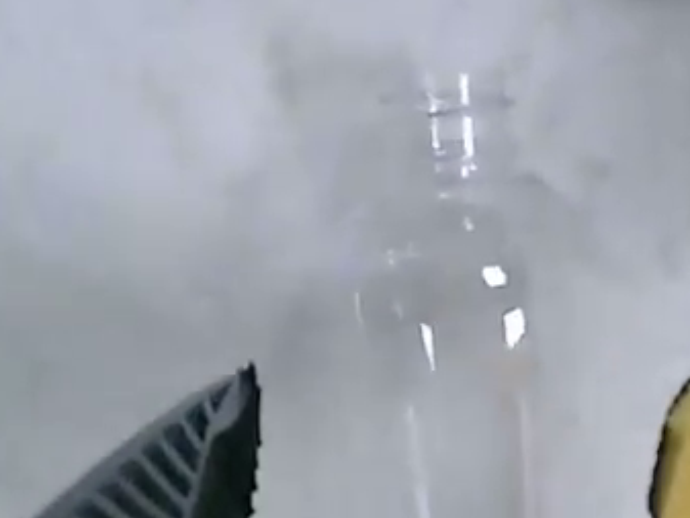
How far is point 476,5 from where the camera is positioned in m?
0.16

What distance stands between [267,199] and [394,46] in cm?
3.5

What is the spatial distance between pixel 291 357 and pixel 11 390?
55mm

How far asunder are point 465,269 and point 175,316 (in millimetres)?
54

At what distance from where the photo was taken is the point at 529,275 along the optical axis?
163 mm

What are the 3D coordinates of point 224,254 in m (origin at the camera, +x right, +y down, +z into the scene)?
(-0.022, -0.001, 0.167)

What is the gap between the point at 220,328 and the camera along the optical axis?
170mm

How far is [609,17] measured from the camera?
155 mm

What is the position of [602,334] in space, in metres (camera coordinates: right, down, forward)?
(0.045, 0.013, 0.163)

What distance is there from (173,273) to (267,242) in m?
0.02

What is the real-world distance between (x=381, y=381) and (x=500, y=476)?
2.8 cm

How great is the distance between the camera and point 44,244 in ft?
0.56

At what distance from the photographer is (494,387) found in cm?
16.6

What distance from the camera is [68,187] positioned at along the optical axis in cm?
16.8

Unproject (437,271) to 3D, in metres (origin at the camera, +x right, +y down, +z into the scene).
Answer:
(0.016, 0.002, 0.164)

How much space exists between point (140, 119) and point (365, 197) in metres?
0.04

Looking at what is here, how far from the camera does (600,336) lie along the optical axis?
163 mm

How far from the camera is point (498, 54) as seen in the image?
0.16 m
